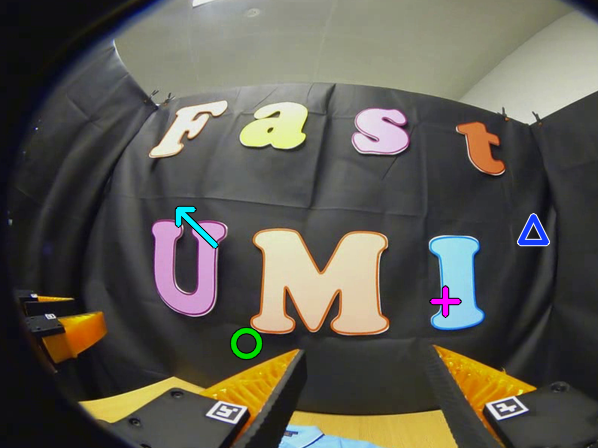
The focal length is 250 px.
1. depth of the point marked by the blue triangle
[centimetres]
Somewhere near 53.6 centimeters.
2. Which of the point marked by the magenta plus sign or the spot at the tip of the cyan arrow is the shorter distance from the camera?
That's the point marked by the magenta plus sign.
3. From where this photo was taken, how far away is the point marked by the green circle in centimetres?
Around 58.6 centimeters.
